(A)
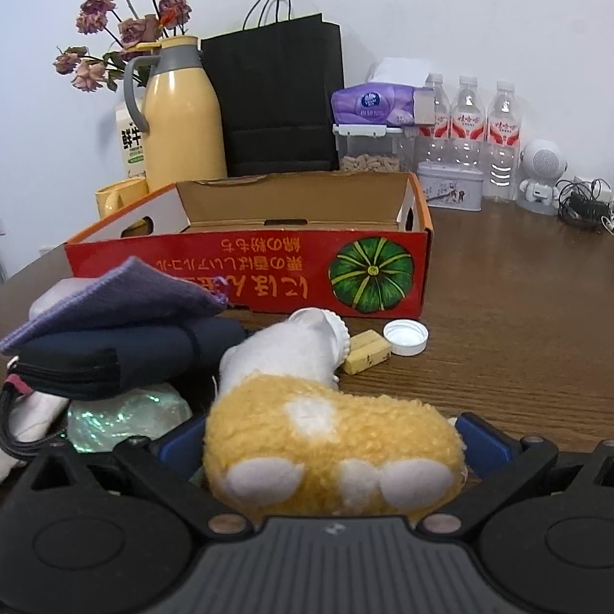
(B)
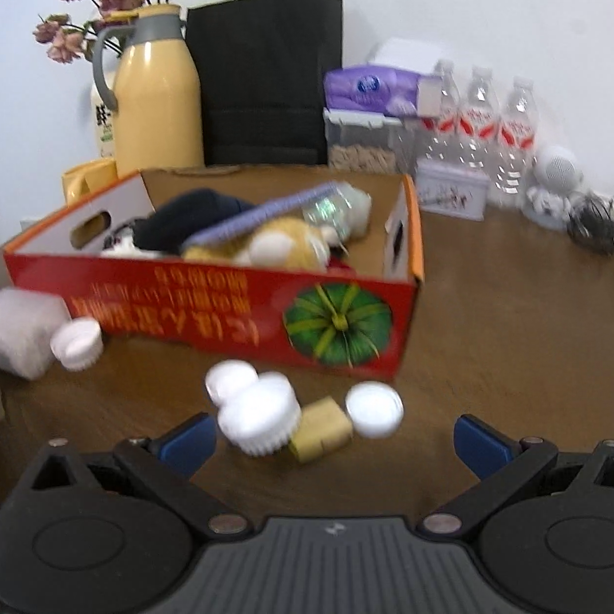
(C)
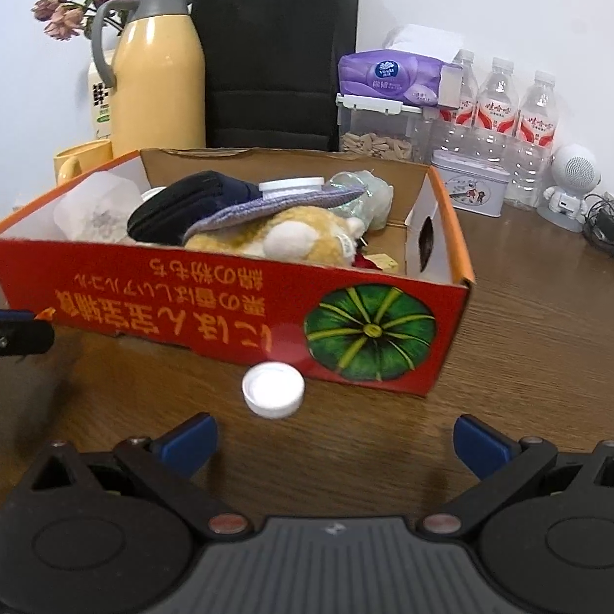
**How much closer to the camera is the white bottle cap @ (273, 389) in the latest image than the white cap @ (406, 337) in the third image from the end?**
2.4 inches

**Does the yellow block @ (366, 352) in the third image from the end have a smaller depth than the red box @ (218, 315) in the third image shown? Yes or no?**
No

